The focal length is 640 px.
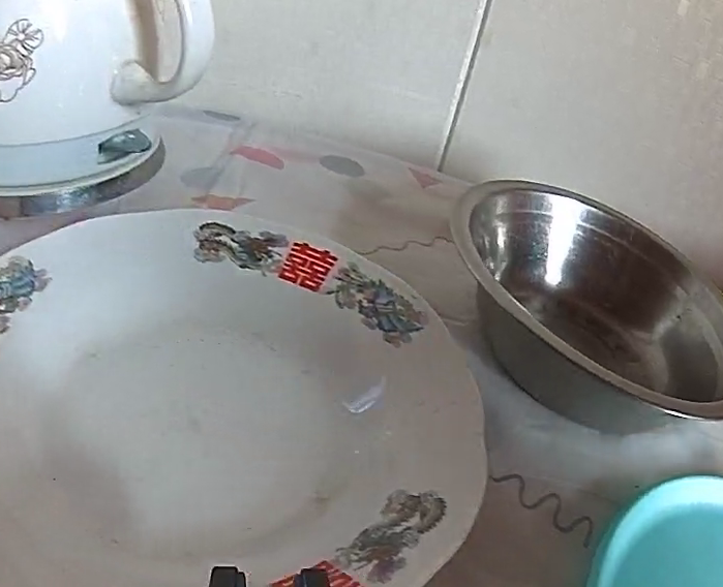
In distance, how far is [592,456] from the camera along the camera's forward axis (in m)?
0.268

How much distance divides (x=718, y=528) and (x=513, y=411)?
117 mm

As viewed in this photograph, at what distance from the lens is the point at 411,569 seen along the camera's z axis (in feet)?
0.543

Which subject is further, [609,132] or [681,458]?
[609,132]

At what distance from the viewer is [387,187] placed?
1.383ft

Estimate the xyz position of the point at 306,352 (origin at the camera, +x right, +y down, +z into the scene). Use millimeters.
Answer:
(-23, 25, 261)

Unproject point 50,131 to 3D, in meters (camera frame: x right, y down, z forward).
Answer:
(-0.154, -0.090, 0.293)

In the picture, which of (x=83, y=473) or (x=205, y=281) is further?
(x=205, y=281)

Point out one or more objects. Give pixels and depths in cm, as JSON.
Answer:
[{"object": "white electric kettle", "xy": [52, 51], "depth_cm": 27.0}]

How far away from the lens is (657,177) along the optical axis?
1.501 ft

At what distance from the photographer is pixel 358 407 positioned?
243 mm

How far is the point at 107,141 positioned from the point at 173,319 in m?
0.125

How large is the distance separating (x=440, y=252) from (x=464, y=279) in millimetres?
25

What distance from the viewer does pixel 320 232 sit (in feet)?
1.165

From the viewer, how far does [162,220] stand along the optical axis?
27.2 centimetres

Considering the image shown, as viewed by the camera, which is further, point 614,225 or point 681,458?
point 614,225

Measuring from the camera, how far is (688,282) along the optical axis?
1.120ft

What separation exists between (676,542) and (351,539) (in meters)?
0.157
